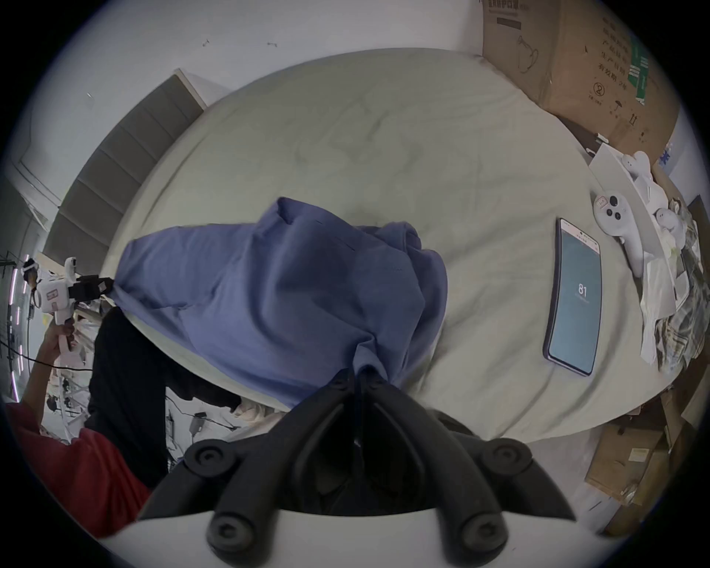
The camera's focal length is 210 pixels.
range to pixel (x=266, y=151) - 283 millimetres
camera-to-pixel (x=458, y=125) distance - 225 millimetres
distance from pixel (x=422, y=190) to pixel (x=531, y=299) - 150 millimetres
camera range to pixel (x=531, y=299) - 142 millimetres
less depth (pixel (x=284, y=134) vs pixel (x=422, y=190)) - Pixel (x=422, y=190)
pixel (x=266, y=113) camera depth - 359 millimetres
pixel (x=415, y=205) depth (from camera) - 193 millimetres
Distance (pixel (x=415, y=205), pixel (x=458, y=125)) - 183 millimetres
